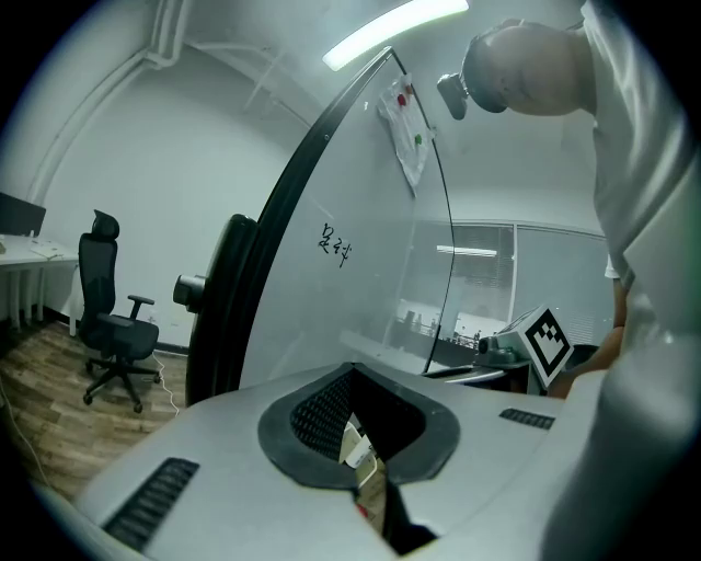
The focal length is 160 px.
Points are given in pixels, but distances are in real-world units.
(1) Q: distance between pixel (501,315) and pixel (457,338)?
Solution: Approx. 49 centimetres
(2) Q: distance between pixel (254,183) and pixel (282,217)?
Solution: Approx. 207 centimetres
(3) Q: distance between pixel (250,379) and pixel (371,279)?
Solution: Approx. 19 centimetres
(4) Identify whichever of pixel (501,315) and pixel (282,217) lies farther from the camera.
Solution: Pixel (501,315)
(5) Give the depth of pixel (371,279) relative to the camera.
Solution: Approx. 24 centimetres
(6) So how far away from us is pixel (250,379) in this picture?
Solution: Approx. 11 centimetres
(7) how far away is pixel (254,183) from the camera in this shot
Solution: Approx. 156 centimetres
